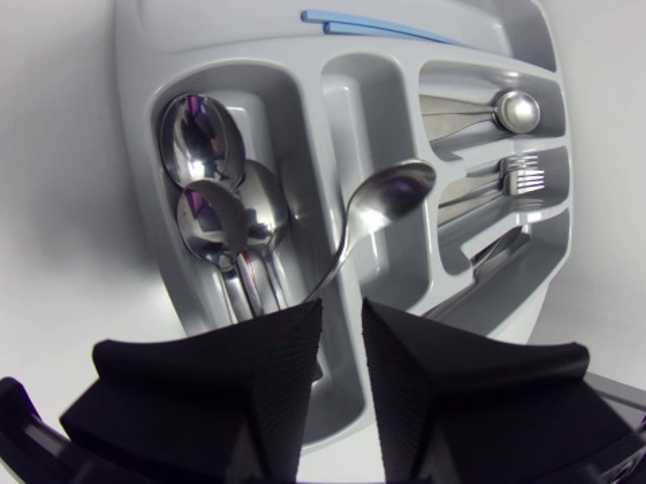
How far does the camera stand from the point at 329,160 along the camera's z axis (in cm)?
11.6

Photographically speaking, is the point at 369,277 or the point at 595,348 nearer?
the point at 369,277

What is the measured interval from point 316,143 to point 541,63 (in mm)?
280

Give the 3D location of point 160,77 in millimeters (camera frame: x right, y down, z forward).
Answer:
(-58, -56, 84)

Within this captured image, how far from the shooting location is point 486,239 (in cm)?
21.6

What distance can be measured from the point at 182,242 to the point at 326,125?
0.071 m

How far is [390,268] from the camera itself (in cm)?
17.2

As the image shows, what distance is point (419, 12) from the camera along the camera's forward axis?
0.569 feet

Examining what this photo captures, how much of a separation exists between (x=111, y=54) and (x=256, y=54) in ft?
0.246

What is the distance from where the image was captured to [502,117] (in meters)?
0.228

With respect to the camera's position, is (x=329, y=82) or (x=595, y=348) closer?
(x=329, y=82)

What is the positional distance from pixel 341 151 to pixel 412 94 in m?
0.047

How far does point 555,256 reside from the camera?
261 millimetres

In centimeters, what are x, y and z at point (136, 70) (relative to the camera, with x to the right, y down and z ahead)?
(-6.7, -5.8, 8.0)

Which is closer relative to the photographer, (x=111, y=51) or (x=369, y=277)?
(x=111, y=51)

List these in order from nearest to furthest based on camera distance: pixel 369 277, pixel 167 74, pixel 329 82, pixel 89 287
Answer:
pixel 167 74 < pixel 89 287 < pixel 329 82 < pixel 369 277

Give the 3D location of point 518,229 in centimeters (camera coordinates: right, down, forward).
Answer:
(21.2, -1.2, 28.4)

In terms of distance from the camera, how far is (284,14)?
129 millimetres

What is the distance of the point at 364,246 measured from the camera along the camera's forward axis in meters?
0.169

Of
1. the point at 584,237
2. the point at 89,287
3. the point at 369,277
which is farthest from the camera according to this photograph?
the point at 584,237

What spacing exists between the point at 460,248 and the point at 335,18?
16.8cm

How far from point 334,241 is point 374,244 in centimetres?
5.2

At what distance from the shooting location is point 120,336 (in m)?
0.121
